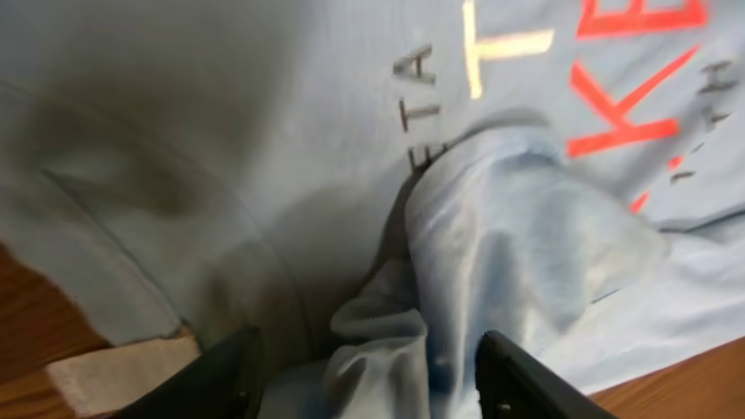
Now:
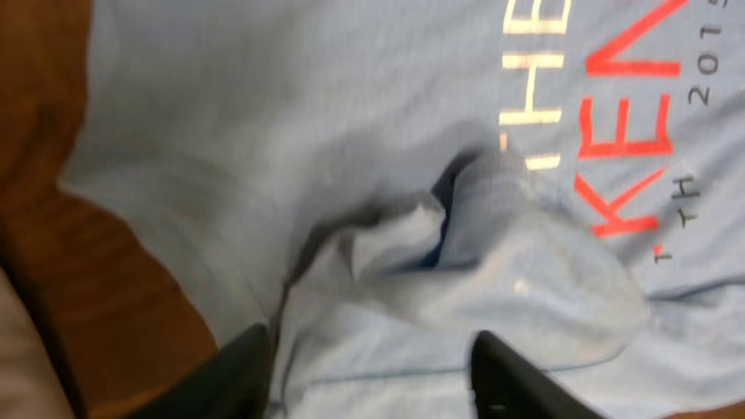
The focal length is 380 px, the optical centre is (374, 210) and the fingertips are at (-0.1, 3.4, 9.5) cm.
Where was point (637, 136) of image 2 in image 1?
[659, 3]
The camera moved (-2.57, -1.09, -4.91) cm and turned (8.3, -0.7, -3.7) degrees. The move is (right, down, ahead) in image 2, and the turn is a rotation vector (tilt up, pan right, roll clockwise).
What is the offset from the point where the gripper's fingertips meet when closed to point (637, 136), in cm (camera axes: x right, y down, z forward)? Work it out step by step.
Match in image 1: (659, 3)
Lens distortion: small
With the camera's turn undone = (659, 3) rotated by (-8.3, 0.7, 3.7) degrees = (659, 86)
Parallax in y = 86 - 136 = -50 px
Pixels from centre = 86 - 210 = -124 px
Depth = (focal length * move down - pixels from centre * move ahead) / parallax = (380 * (-1.09) - (-124) * (-4.91)) / (-50) = (-414.2 - 608.84) / (-50) = -1023.04 / (-50) = 20.5 cm
Right of the camera ≈ 14.4 cm
Down from the camera ≈ -4.0 cm
Offset = (right, down, depth) - fingertips = (14.4, -4.0, 20.5) - (-0.1, 3.4, 9.5) = (14.5, -7.4, 11.0) cm
If I closed now, would that point be between the fingertips? no
